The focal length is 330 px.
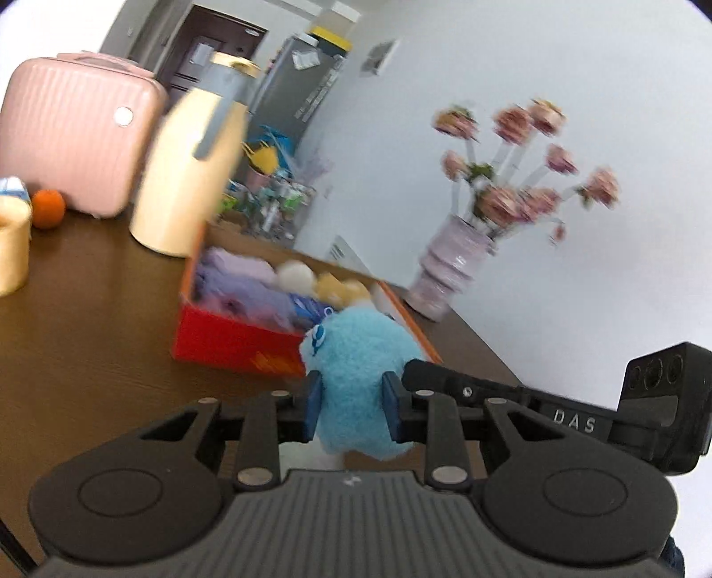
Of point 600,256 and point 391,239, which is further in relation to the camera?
point 391,239

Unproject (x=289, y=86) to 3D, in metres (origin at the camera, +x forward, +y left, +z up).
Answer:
(2.489, 0.578, 1.876)

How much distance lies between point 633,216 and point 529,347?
423 millimetres

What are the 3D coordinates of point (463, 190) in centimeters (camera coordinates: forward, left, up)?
(107.7, -38.1, 37.7)

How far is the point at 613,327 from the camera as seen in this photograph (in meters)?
0.563

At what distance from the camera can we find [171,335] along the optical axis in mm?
320

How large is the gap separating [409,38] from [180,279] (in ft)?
6.892

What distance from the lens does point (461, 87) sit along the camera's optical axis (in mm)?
1150

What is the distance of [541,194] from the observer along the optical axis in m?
0.573

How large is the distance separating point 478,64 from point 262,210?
1644mm

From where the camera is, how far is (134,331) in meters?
0.293

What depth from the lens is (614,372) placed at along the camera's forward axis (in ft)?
1.774

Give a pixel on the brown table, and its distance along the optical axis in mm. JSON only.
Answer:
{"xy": [89, 319], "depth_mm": 264}

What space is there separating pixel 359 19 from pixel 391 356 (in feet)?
12.772

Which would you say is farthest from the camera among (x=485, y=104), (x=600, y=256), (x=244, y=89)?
(x=485, y=104)

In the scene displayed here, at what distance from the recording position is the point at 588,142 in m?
0.661

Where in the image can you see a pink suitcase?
(75, 142)

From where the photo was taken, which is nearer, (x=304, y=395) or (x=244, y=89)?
(x=304, y=395)

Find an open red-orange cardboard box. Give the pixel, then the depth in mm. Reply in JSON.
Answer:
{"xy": [231, 342], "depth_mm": 303}

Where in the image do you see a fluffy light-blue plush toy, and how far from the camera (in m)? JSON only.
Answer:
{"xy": [356, 351], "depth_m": 0.143}

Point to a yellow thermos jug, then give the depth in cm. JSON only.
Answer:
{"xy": [192, 168], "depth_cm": 39.3}

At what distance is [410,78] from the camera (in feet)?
4.937
